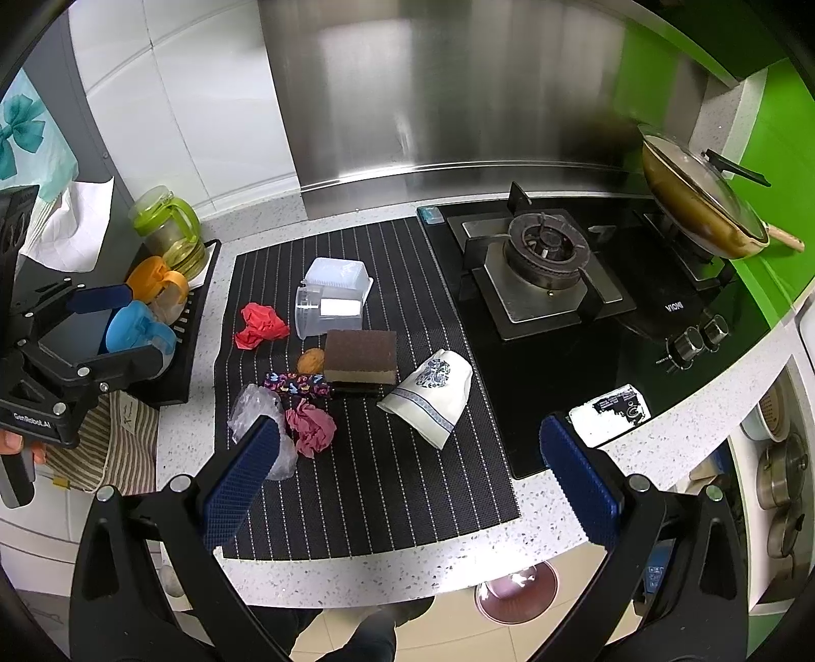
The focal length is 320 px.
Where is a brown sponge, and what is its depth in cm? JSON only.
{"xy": [355, 355], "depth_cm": 29.7}
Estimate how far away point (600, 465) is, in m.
0.072
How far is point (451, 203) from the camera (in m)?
0.485
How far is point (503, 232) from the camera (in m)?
0.431
